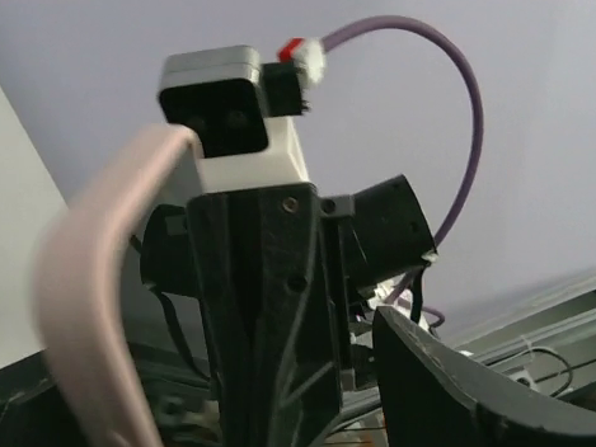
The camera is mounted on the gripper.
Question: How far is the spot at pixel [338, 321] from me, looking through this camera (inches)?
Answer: 9 in

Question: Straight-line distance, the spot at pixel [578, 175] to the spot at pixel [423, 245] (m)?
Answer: 0.72 m

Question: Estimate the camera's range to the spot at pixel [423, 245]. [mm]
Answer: 288 mm

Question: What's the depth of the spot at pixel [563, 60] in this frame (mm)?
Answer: 829 mm

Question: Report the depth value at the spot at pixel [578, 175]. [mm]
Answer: 872 mm

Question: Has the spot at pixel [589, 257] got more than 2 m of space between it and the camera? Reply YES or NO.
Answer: NO

